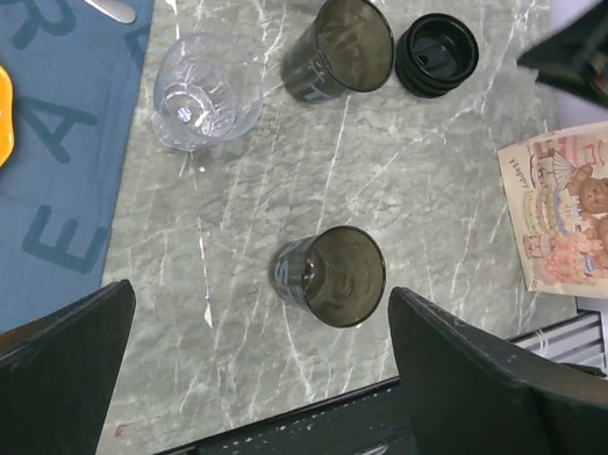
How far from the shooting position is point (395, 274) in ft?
1.802

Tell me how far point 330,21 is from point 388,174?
188 mm

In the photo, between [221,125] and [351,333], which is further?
[351,333]

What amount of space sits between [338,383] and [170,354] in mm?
195

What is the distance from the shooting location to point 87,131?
1.241 feet

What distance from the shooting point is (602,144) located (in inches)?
20.98

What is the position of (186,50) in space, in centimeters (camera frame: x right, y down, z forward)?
(-11.2, -16.9, 43.0)

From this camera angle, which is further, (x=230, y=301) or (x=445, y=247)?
(x=445, y=247)

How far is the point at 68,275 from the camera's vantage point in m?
0.365

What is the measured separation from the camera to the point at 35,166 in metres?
0.356

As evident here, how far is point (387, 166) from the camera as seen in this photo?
21.65 inches

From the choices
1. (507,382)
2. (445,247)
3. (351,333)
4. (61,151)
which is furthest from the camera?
(445,247)

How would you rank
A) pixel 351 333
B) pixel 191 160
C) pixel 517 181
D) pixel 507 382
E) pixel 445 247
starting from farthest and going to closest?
pixel 517 181, pixel 445 247, pixel 351 333, pixel 191 160, pixel 507 382

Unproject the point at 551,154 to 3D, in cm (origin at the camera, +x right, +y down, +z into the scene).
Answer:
(31.0, -9.1, 58.7)

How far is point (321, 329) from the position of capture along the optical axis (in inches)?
19.42

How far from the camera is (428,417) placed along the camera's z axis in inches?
4.34

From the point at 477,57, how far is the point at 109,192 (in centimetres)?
44.1

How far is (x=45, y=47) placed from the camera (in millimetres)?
364

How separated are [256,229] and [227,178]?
2.31 inches

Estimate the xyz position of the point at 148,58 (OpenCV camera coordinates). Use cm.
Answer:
(-14.3, -15.5, 41.1)

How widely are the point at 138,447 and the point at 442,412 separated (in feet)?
1.230

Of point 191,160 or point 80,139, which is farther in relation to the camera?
point 191,160

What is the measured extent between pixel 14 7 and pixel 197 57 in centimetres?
15.4
